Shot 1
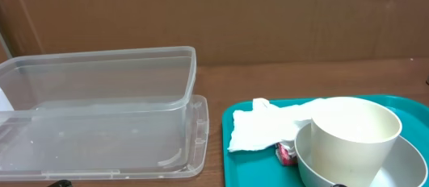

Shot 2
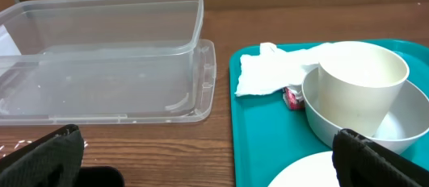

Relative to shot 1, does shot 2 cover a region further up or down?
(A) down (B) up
A
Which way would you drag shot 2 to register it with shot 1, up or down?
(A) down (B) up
A
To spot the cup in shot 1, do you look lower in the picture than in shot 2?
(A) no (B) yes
B
